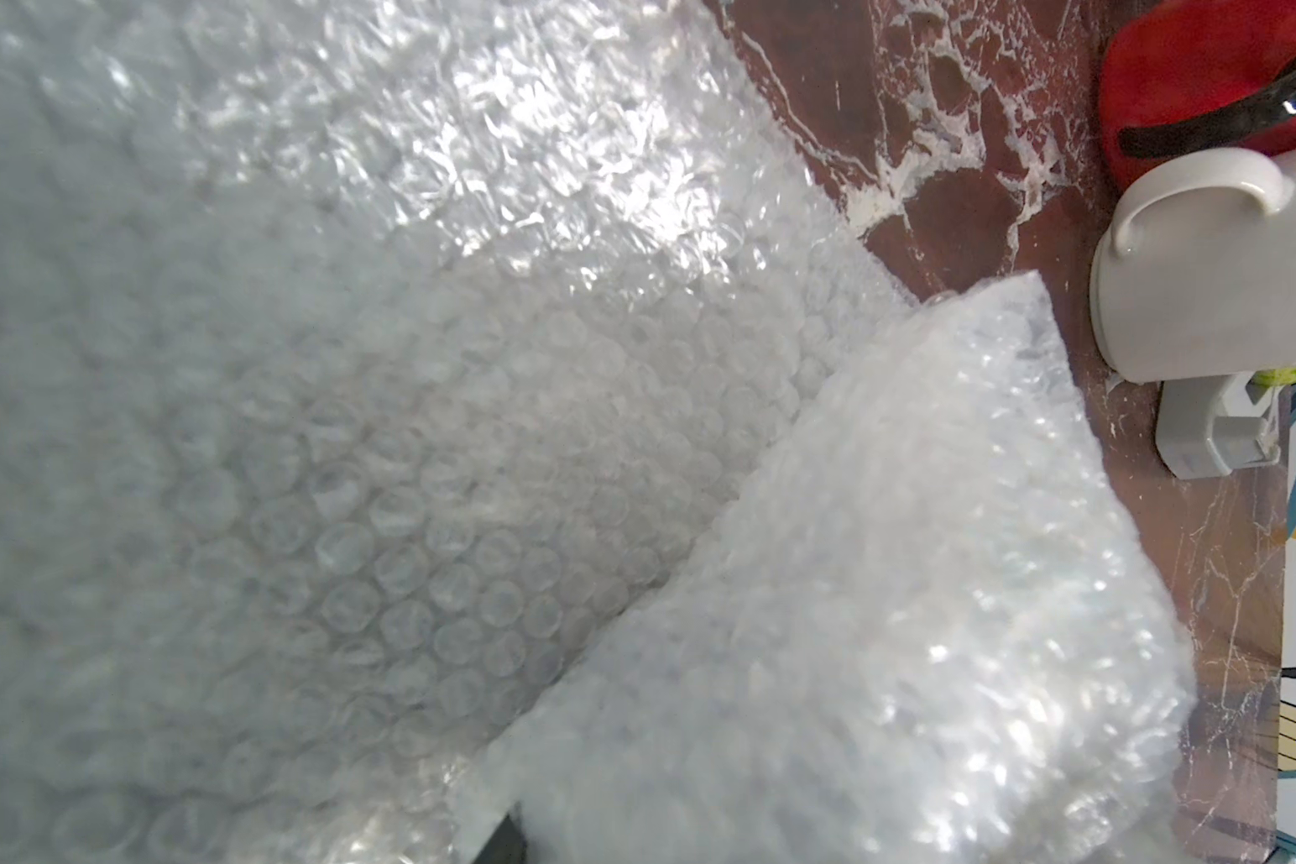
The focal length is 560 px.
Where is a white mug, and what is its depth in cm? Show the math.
Location: (1231, 278)
Endpoints: (1218, 149), (1245, 372)
Apparent size = √((1245 - 1218)² + (372 - 149)²) = 225 px
Actual size ≈ 9.3 cm
Depth = focal length · actual size / apparent size = 560 · 9.3 / 225 = 23.1 cm
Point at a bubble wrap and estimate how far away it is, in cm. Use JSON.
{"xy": [370, 306], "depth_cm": 11.0}
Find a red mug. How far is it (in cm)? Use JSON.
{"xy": [1265, 75], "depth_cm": 22.4}
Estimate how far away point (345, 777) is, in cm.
11.3
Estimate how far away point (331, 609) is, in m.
0.110
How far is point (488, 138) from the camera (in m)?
0.120
